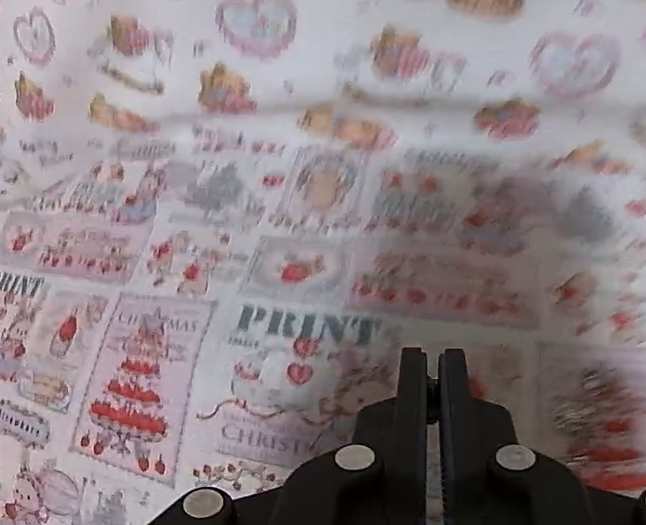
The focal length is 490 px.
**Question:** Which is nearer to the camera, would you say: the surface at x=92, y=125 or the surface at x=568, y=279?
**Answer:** the surface at x=568, y=279

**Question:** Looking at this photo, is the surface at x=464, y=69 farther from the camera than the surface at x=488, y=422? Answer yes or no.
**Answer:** yes

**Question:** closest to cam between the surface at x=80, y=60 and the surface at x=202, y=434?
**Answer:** the surface at x=202, y=434

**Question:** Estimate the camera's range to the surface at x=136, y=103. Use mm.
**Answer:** 240 millimetres

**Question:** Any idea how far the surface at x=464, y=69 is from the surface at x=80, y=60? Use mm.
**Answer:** 194 millimetres

